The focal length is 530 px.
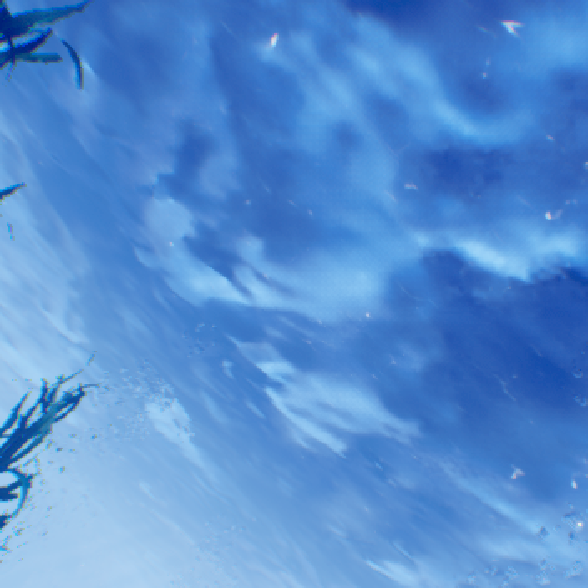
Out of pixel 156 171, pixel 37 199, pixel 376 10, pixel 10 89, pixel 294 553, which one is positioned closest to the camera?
pixel 376 10

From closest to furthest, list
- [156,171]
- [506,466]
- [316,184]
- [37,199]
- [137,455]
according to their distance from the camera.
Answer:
[316,184] < [506,466] < [156,171] < [37,199] < [137,455]

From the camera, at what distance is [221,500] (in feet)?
77.2

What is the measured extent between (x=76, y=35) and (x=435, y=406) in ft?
32.8

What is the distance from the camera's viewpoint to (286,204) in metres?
10.4

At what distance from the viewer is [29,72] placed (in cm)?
1335

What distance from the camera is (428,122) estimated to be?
25.0 ft

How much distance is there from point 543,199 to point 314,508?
14.1 meters

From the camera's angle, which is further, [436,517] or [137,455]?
[137,455]

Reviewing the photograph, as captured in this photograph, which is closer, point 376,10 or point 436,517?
point 376,10

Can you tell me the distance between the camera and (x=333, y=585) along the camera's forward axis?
21441 mm

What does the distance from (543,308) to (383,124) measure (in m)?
3.69

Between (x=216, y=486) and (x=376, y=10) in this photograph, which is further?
(x=216, y=486)

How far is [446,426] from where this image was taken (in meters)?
11.0

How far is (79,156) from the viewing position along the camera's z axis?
46.1 feet

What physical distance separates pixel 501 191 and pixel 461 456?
6389 millimetres

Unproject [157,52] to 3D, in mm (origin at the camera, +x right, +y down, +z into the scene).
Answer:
(-2225, -4070, 10392)

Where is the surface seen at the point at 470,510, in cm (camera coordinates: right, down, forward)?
(435, 535, 1213)

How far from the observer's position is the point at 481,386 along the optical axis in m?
9.65

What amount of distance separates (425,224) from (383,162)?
1146mm

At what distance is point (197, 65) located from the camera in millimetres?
9941

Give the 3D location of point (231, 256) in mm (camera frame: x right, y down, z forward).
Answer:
(-1286, -744, 12452)

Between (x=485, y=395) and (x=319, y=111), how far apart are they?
5790 millimetres
